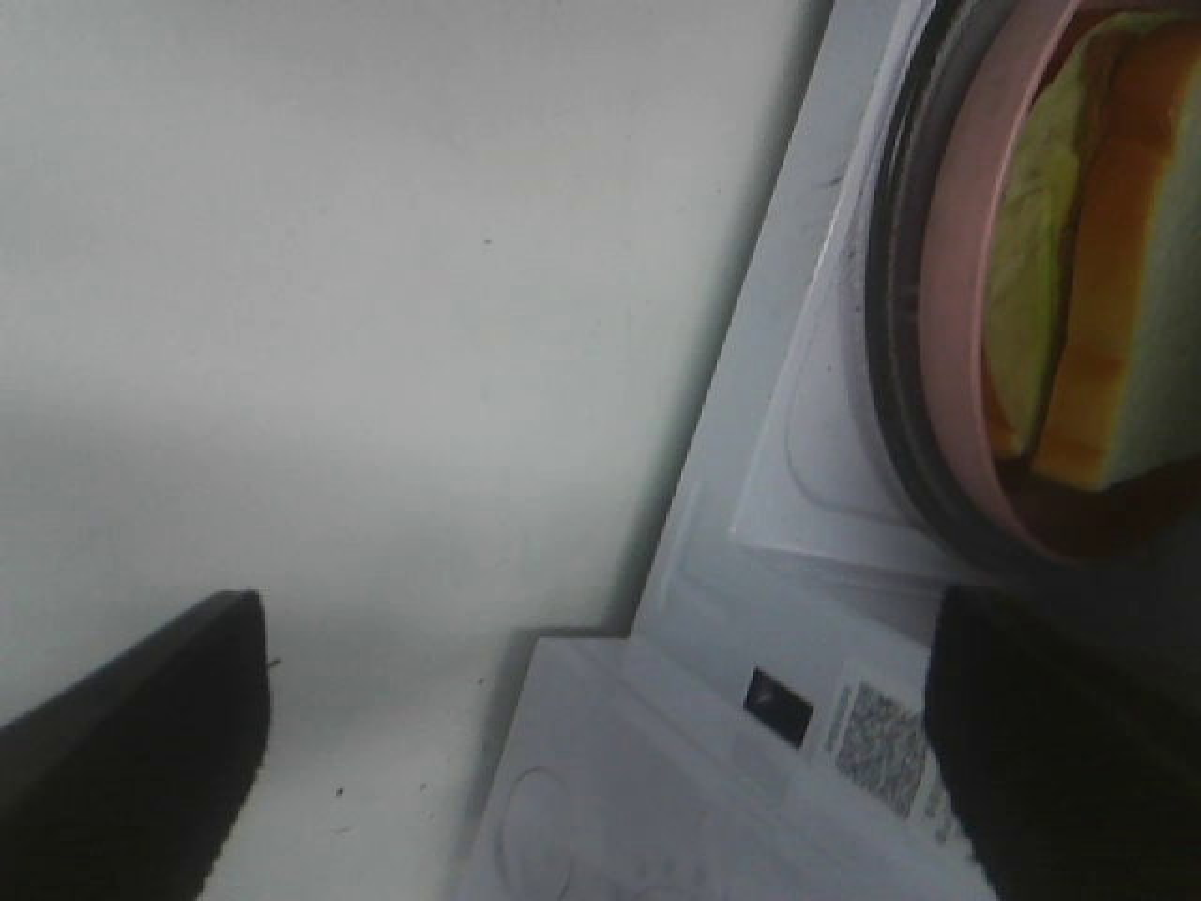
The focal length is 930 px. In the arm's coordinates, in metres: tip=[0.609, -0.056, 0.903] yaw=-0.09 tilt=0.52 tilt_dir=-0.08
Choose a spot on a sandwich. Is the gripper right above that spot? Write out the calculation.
Sandwich: at (1108, 280)
Where the gripper would land: (294, 351)
Gap right in the picture ~ 0.220 m
Gap up in the picture ~ 0.013 m
Picture right, in the arm's axes = (cos(yaw), sin(yaw)) = (cos(-0.09), sin(-0.09)) = (0.996, -0.090)
Picture up, in the arm's axes = (-sin(yaw), cos(yaw)) = (0.090, 0.996)
Move = gap right * picture right + gap up * picture up = 0.220 * (0.996, -0.090) + 0.013 * (0.090, 0.996) = (0.220, -0.007) m
Target = tip + move = (0.609, -0.056) + (0.220, -0.007) = (0.829, -0.063) m
Distance to move = sqrt(0.220**2 + (-0.007)**2) = 0.220 m
Lined up (within 0.02 m)? 0.220 >= 0.02, so no
